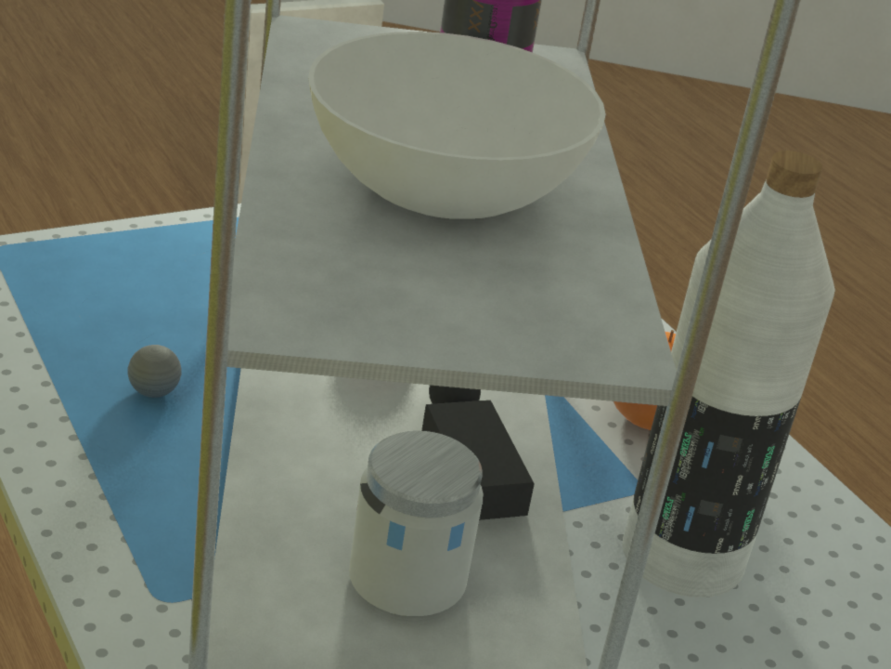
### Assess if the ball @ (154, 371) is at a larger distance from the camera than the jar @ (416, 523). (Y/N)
Y

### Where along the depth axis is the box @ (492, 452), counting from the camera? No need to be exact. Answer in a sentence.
From the lens, the box @ (492, 452) is about 1.06 meters away.

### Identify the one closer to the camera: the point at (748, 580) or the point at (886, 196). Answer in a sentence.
Measured from the camera, the closer of the point at (748, 580) and the point at (886, 196) is the point at (748, 580).

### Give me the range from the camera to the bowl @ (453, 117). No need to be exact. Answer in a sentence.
From the viewpoint of this photo, the bowl @ (453, 117) is 0.97 meters away.

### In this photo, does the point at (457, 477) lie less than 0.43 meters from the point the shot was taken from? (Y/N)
N

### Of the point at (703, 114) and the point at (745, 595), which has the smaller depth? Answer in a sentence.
From the camera's viewpoint, the closer of the point at (703, 114) and the point at (745, 595) is the point at (745, 595).

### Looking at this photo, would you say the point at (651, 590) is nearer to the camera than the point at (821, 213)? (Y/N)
Y

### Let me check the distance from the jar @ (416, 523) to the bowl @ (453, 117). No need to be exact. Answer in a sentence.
In the real scene, the jar @ (416, 523) and the bowl @ (453, 117) are separated by 0.26 meters, point to point.

